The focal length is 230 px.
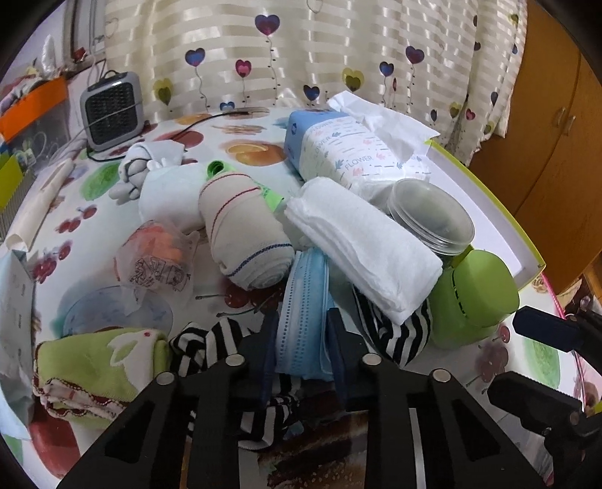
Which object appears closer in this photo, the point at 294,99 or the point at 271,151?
the point at 271,151

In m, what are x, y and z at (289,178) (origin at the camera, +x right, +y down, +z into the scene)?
(-0.011, -0.082, 0.238)

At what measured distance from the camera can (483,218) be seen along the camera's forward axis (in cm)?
24.9

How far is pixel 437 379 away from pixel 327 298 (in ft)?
0.247

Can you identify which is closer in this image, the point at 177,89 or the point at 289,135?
the point at 289,135

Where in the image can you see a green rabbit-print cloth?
(101, 365)

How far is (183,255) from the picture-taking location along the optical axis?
0.141 metres

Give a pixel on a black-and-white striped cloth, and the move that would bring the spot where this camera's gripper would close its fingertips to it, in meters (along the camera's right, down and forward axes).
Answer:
(395,331), offset (0.056, 0.010, -0.008)

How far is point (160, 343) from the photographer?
95 mm

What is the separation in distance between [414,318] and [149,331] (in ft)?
0.491

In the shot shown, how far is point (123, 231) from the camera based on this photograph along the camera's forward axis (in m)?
0.169

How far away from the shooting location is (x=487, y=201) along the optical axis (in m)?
0.247

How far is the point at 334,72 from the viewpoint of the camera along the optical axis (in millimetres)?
483

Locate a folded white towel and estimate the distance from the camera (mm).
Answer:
(361, 245), 124 mm

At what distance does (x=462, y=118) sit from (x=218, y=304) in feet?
3.446

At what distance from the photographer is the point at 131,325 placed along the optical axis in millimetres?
122

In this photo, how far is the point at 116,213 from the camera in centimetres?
18.1

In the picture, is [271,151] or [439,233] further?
[271,151]

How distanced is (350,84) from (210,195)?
2.053 feet

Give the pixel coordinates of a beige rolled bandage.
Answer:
(240, 229)

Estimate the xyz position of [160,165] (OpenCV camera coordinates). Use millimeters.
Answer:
(-127, -82, 173)
